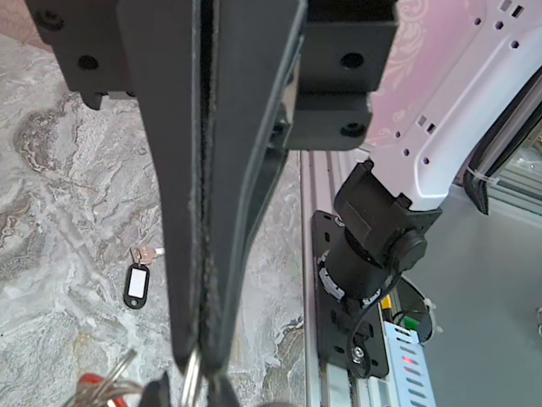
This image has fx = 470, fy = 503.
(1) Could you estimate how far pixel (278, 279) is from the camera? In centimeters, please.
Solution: 54.9 cm
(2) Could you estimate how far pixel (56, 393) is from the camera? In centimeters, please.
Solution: 37.1 cm
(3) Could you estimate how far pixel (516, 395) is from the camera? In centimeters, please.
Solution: 57.4 cm
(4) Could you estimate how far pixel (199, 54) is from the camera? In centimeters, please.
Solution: 10.5 cm
